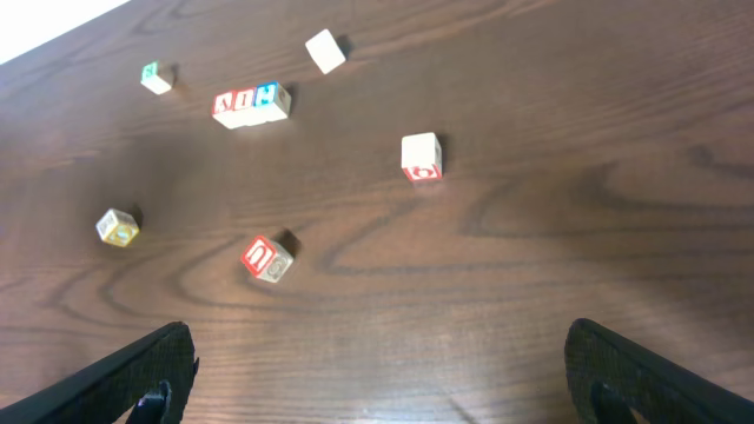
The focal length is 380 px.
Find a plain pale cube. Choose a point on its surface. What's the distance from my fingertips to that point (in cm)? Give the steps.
Where the fingertips would meet: at (372, 350), depth ≈ 9.5 cm
Plain pale cube: at (323, 47), depth ≈ 42.6 cm
Forward = object depth - fingertip depth = 42.6 - 9.5 = 33.1 cm
Right of the fingertips ≈ -5.6 cm
Down from the fingertips ≈ -21.6 cm
Straight-line distance = √(forward² + right² + down²) = √(33.1² + (-5.6)² + (-21.6)²) = 39.9 cm
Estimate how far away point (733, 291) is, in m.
0.243
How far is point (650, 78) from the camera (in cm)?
30.8
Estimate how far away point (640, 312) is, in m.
0.258
